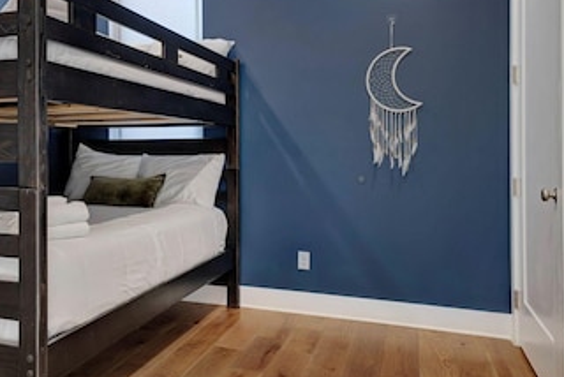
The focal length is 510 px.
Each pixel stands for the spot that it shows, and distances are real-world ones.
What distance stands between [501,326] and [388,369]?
2.82ft

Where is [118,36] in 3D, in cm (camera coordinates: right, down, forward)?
(-123, -115, 366)

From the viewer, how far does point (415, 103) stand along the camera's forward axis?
3084mm

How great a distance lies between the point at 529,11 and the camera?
2526 millimetres

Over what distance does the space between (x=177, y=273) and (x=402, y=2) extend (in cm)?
204

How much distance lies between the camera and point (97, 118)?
2.81 meters

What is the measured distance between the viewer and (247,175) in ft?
11.1

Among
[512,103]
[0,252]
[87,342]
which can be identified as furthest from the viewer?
[512,103]

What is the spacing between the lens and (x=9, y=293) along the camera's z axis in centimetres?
156

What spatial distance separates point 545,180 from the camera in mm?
2330

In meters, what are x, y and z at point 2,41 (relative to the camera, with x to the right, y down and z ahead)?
(-0.92, -0.48, 1.56)

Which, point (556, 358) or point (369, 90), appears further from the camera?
point (369, 90)

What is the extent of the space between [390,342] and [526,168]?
1.14 meters

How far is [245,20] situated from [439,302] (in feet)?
6.92

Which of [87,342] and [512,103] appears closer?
[87,342]

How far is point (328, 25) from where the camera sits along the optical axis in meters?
3.20

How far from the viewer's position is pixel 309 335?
2.95 m

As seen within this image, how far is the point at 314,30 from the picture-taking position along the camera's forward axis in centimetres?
323

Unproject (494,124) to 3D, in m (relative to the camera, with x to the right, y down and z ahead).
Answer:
(1.17, -0.37, 3.00)

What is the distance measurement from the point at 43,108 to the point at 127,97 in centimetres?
54

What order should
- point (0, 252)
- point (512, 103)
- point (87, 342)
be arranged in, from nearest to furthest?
point (0, 252)
point (87, 342)
point (512, 103)

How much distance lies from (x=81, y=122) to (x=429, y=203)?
7.13 feet
